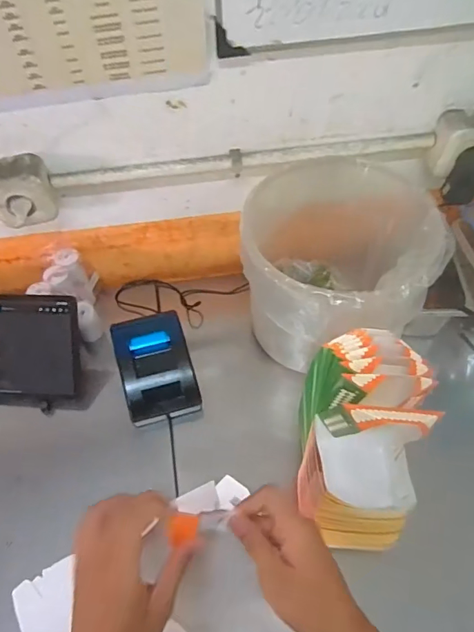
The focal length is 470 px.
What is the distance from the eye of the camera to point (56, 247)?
0.781 meters

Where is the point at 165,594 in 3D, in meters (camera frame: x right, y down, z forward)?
(-0.058, 0.228, 0.362)

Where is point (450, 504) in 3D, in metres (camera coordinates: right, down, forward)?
(0.557, 0.495, 1.205)

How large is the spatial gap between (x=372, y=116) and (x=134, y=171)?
33.8 cm

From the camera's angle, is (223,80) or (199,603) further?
(223,80)

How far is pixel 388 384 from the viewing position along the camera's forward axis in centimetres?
52.0

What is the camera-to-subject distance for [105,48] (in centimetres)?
55.4

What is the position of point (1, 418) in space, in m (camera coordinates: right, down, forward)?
(-0.375, 0.164, 0.720)

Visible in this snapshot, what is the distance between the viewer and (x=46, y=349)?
2.443ft

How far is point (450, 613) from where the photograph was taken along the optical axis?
114.6 centimetres

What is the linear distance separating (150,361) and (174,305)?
167 mm

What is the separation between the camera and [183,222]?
78.9 centimetres

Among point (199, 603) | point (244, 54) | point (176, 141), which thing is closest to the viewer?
point (199, 603)

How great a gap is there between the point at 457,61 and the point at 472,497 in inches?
39.19

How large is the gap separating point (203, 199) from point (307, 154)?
16.9 cm

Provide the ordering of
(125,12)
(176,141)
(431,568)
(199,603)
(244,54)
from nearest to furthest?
1. (199,603)
2. (125,12)
3. (244,54)
4. (176,141)
5. (431,568)

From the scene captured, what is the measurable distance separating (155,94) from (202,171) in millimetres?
123

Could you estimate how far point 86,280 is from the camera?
79.3 cm

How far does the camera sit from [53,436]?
0.732 m

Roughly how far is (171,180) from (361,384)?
40.8 cm

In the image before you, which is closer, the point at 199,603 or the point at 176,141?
the point at 199,603

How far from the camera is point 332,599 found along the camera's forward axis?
1.176ft
